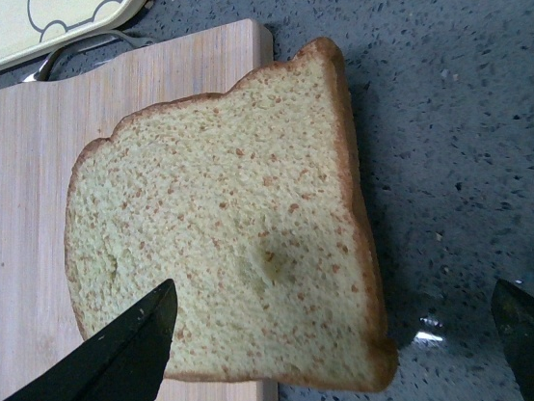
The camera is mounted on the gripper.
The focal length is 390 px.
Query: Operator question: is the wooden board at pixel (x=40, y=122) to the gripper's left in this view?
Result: yes
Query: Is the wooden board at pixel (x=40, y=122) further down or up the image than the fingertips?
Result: up
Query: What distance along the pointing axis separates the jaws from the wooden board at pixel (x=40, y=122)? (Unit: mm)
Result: 138 mm
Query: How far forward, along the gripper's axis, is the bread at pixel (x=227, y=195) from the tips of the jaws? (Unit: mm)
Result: 48 mm
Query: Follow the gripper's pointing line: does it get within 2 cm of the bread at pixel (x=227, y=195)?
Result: no
